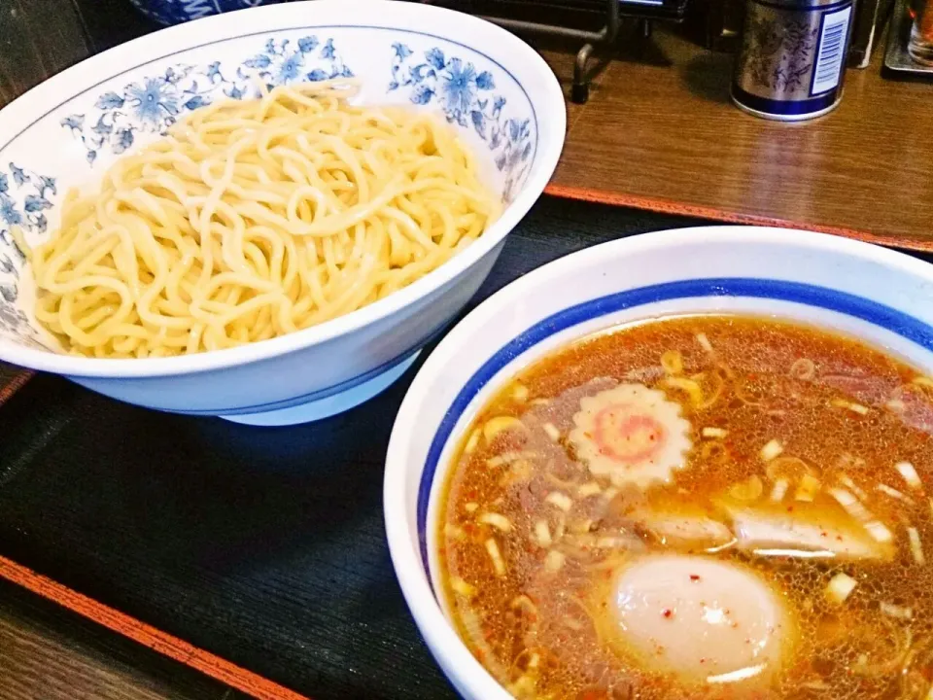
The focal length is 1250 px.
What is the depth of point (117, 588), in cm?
40.8
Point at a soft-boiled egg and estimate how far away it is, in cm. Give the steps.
Location: (699, 618)
Edges: (611, 591), (786, 646)
Apparent size = sqrt((786 - 611)**2 + (646 - 591)**2) = 183 px
Real size ~ 5.2 cm
Distance from the camera = focal length * real size / apparent size = 1250 * 5.2 / 183 = 35.5 cm
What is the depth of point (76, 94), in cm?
49.0
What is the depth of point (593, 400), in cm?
39.9
